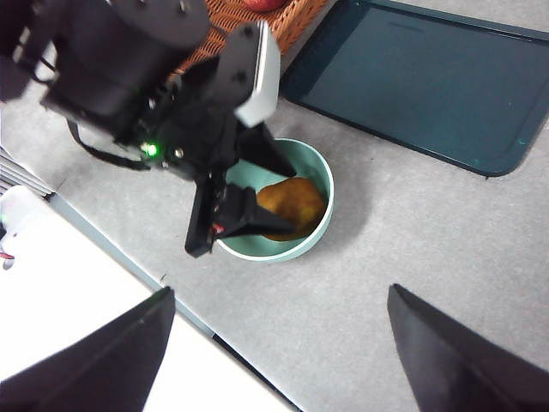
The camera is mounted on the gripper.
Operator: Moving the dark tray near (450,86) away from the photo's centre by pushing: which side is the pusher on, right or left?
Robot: left
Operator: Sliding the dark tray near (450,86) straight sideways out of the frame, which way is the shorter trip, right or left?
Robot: right
